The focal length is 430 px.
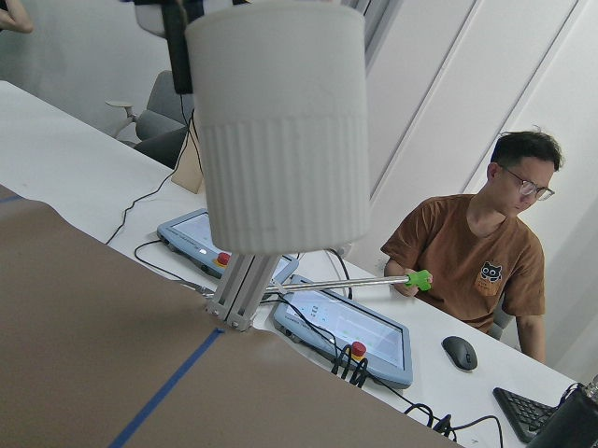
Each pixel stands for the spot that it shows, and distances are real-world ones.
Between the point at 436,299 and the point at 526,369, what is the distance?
1.344 feet

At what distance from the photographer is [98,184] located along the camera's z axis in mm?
1083

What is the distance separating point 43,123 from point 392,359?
1.18m

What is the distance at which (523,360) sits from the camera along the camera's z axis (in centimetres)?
121.0

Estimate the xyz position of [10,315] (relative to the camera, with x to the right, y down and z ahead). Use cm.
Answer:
(-32.3, 10.3, 48.0)

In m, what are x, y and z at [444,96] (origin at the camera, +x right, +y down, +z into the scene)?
(0.754, -0.661, 2.263)

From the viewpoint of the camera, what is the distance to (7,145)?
1064 millimetres

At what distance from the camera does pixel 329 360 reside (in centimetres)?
82.5

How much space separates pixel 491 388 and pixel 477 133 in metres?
1.62

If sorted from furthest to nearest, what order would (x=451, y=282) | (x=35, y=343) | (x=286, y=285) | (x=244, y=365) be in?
(x=451, y=282), (x=286, y=285), (x=244, y=365), (x=35, y=343)

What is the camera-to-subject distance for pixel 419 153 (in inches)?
93.13

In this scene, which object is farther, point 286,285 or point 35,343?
point 286,285

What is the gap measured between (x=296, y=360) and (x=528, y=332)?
1.21 metres

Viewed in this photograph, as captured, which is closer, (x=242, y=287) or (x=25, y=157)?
(x=242, y=287)

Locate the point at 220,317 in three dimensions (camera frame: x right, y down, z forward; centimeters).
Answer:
(-11.4, 13.7, 62.2)

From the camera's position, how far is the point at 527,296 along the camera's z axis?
59.64 inches

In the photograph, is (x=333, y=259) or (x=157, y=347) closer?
(x=157, y=347)

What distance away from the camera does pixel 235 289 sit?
60.7 centimetres

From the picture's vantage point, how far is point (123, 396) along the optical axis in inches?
17.68

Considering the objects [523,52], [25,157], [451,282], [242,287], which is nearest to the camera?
[242,287]

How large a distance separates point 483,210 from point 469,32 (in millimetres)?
1169

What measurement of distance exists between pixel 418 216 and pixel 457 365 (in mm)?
650

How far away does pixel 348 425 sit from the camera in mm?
550
